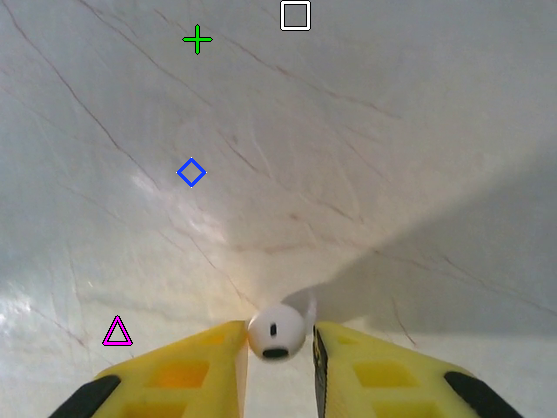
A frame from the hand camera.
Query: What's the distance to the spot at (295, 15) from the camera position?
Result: Close to 7.5 cm.
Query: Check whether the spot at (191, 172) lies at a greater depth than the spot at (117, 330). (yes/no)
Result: No
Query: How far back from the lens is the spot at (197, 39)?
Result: The depth is 8.0 cm.
